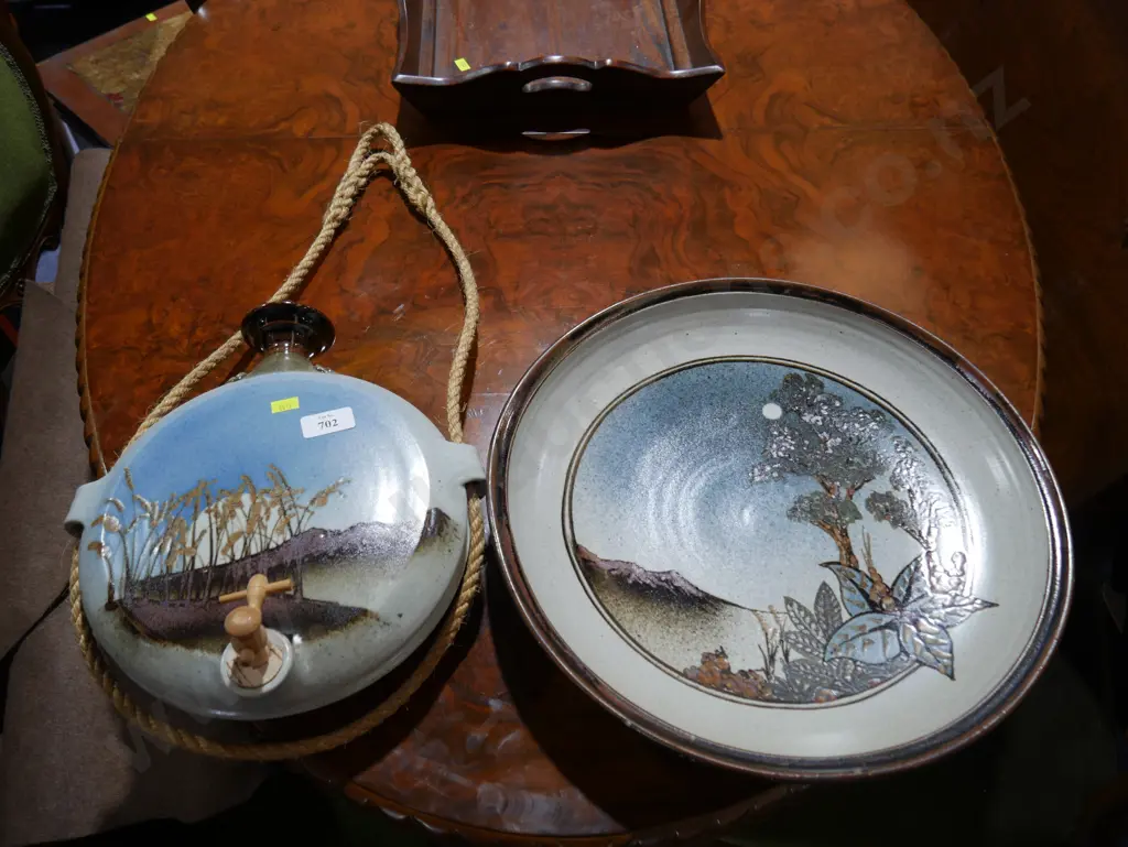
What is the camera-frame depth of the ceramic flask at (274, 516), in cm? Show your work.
Opposite edges: (412, 403), (136, 685)
Real span across the view ~ 29.3 cm
Span in the image = sqrt((412 - 136)**2 + (685 - 403)**2) = 395 px
Focal length ~ 910 px
Distance from the camera = focal length * real span / span in the image = 910 * 29.3 / 395 = 67.5 cm
